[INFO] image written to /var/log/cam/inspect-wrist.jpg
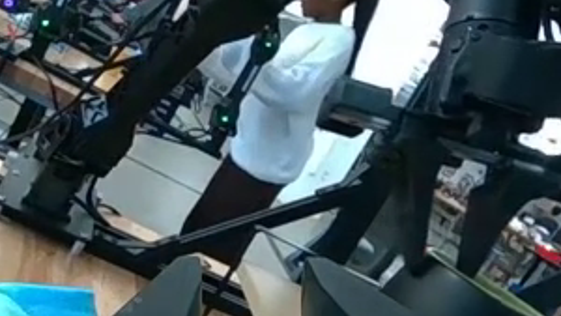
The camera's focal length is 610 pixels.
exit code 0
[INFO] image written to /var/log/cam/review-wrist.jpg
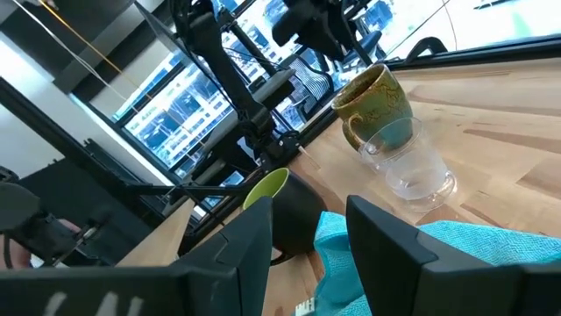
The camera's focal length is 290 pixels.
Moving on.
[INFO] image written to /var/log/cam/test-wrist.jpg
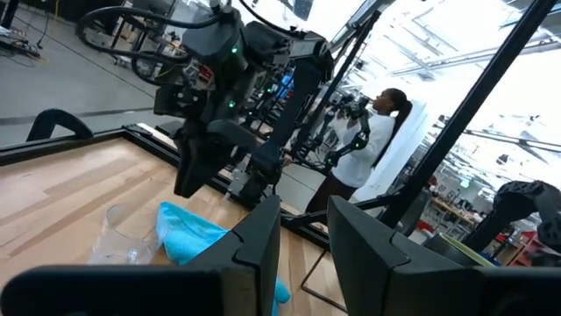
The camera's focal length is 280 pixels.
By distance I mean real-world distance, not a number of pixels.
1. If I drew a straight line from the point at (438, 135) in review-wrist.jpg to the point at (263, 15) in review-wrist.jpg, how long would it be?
Just about 3535 mm.
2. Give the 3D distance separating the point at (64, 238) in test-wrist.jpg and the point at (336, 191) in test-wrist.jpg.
Approximately 2166 mm.
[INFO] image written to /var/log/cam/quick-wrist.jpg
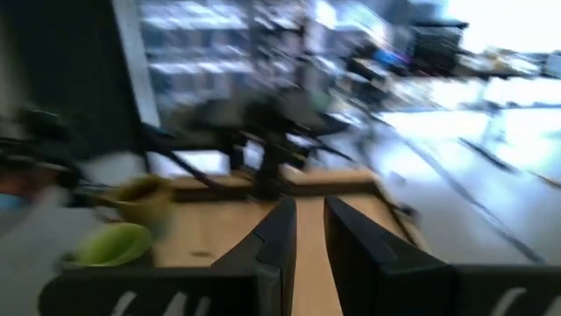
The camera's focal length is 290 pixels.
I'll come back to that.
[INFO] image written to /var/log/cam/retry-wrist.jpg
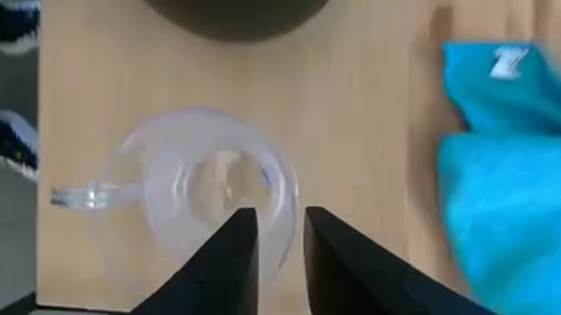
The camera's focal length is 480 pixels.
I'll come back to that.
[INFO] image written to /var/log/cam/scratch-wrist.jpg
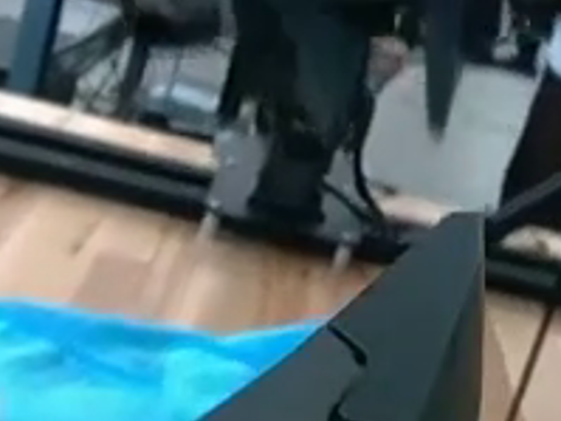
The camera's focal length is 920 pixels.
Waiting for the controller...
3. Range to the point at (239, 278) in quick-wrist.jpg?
I'd say 34 mm.
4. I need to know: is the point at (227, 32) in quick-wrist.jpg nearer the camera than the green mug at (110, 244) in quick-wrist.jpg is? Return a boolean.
False
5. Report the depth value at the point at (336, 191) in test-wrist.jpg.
Around 2397 mm.
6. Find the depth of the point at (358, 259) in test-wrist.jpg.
72 mm or so.
